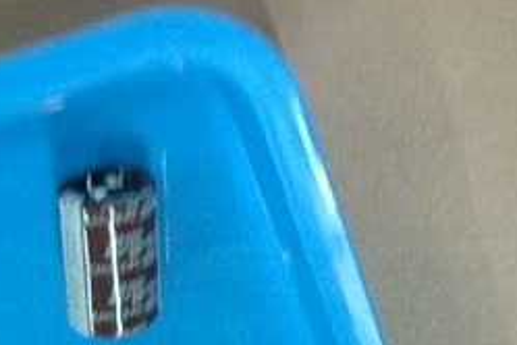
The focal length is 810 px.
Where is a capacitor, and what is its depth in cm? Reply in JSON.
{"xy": [106, 204], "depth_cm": 24.2}
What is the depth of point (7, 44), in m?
0.249
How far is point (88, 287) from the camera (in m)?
0.245
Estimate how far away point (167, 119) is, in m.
0.255
